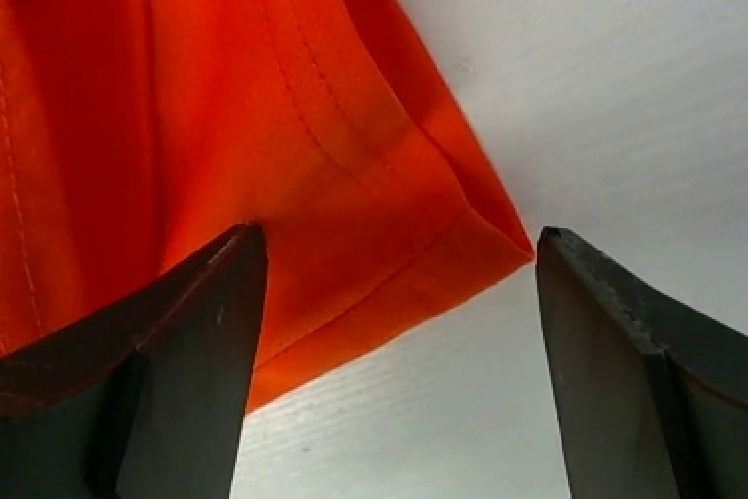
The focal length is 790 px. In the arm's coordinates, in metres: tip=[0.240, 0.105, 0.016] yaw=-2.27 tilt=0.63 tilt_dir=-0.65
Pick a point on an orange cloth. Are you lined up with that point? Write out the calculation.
Orange cloth: pixel (88, 28)
Where the gripper would land if it went straight down: (400, 228)
Gap right in the image: about -0.059 m
Gap up in the image: about 0.041 m
Image right, in the arm's axes = (cos(yaw), sin(yaw)) = (cos(-2.27), sin(-2.27)) = (-0.644, -0.765)
Image up, in the arm's axes = (-sin(yaw), cos(yaw)) = (0.765, -0.644)
Move = gap right * image right + gap up * image up = -0.059 * (-0.644, -0.765) + 0.041 * (0.765, -0.644) = (0.069, 0.019) m
New position = tip + move = (0.240, 0.105) + (0.069, 0.019) = (0.309, 0.124) m
Length of the move = sqrt(0.069^2 + 0.019^2) = 0.072 m
Lined up (within 0.02 m)? 0.072 >= 0.02, so no
